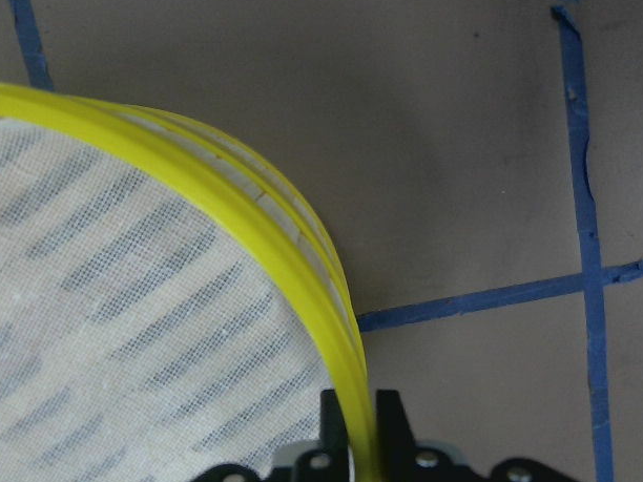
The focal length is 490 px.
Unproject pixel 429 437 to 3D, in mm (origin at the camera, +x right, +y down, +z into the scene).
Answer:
(58, 106, 262)

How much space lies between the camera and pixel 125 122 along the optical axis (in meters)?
0.12

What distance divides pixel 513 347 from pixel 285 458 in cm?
17.0

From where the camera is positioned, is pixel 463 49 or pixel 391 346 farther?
pixel 391 346

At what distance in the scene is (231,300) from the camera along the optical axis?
162mm

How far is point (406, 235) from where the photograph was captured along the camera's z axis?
24.0cm

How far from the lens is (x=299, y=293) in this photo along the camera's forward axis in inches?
4.86

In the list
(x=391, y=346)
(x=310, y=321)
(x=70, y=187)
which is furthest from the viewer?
(x=391, y=346)

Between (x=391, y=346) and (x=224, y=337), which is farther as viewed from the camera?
(x=391, y=346)

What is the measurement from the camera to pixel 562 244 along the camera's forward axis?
0.24 metres

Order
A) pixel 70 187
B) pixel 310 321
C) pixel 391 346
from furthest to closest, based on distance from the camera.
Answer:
pixel 391 346 → pixel 70 187 → pixel 310 321

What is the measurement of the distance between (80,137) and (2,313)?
8.0 cm

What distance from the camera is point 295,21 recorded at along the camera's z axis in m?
0.22

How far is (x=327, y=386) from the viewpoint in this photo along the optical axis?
0.536 ft

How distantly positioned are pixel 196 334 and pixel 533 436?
200 millimetres

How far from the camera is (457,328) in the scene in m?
0.25

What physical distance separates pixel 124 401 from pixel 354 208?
0.13 metres

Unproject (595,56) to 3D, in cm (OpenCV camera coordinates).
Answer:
(12.6, -8.6, 22.5)

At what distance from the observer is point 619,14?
221 millimetres

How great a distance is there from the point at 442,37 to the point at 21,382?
219 millimetres

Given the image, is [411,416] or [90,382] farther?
[411,416]

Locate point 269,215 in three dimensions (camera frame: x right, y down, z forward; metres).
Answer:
(-0.013, -0.006, 0.125)

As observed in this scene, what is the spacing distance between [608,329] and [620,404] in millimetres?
45
